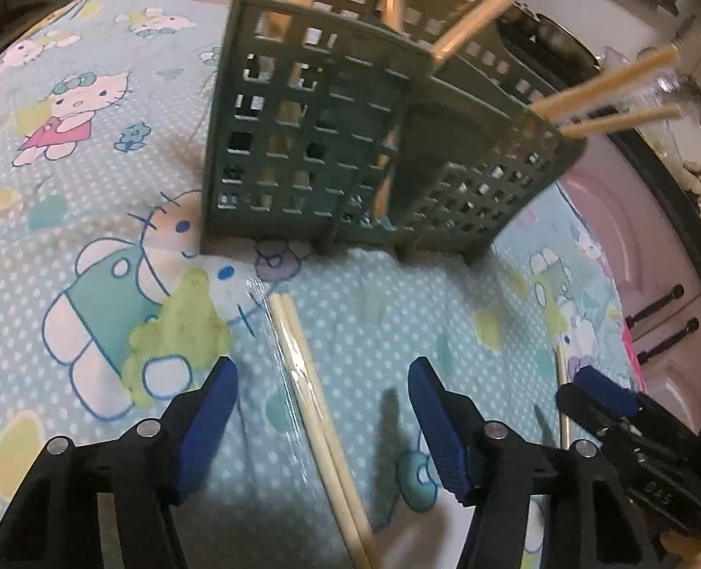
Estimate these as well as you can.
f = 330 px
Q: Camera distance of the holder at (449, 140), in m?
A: That's 0.128 m.
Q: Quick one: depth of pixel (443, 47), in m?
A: It's about 0.136 m away.
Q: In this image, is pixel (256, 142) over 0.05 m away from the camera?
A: Yes.
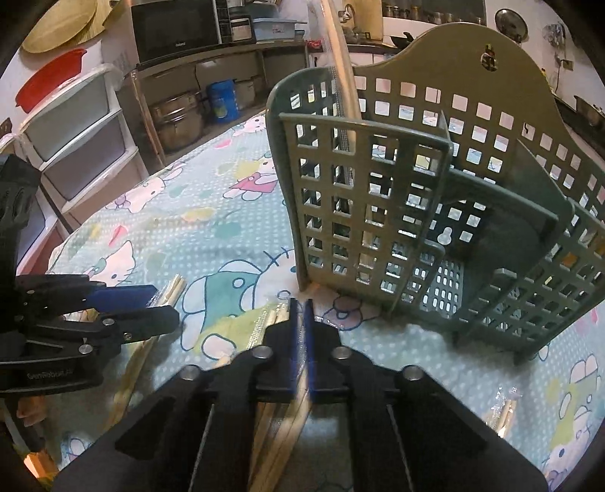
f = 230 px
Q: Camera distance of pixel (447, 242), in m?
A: That's 0.149 m.
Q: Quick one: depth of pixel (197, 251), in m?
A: It's about 0.177 m away.
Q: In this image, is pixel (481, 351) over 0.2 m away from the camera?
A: No.
